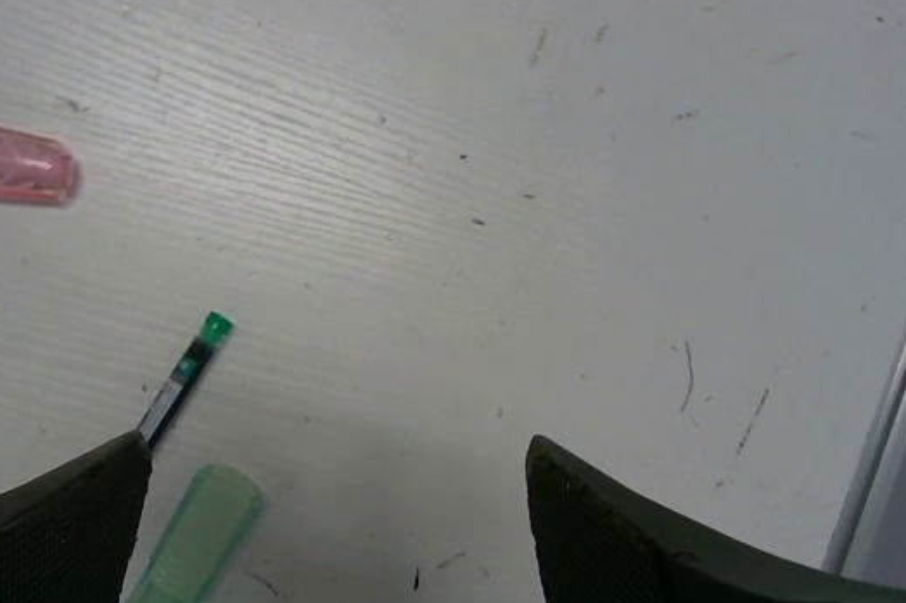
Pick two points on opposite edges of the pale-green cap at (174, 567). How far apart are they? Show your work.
Physical size ≈ 2.6 cm
Opposite edges: (150, 554), (213, 588)
Size in the image = √((213 - 150)² + (588 - 554)²) = 72 px
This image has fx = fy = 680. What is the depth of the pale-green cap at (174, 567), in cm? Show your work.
Distance = focal length × physical size / size in the image = 680 × 2.6 / 72 = 24.6 cm
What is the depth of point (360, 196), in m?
0.25
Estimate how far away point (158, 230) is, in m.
0.24
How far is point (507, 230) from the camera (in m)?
0.26
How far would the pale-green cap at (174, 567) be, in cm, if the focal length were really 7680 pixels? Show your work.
Distance = focal length × physical size / size in the image = 7680 × 2.6 / 72 = 277.3 cm
